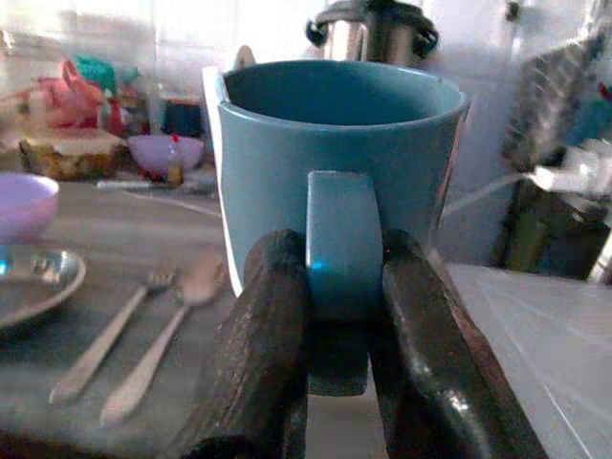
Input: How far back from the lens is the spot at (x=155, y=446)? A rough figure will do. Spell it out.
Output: Eight inches.
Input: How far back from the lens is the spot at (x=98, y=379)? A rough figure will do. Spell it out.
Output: Ten inches.
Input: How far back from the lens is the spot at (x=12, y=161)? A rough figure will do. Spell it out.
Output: Twenty-five inches.
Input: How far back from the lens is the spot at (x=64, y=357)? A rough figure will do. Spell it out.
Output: Ten inches.
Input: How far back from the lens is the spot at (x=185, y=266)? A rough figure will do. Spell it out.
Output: Sixteen inches.
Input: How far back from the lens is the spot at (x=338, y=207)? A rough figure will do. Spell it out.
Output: Three inches.
